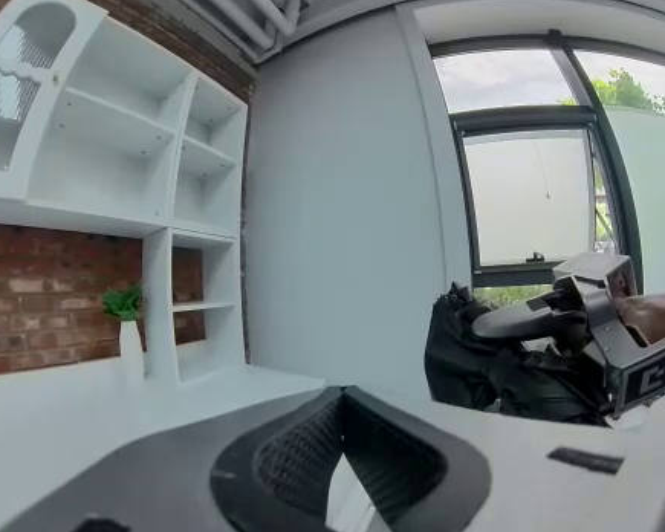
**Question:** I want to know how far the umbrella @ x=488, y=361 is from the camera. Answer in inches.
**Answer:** 7.7

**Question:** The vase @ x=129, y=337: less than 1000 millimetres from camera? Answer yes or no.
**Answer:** Yes

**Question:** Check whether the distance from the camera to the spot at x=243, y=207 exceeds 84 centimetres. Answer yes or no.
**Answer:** Yes

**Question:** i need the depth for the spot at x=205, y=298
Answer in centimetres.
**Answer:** 95.9

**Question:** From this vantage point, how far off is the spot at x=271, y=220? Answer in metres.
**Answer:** 1.259

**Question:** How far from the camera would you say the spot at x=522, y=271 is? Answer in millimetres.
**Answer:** 950

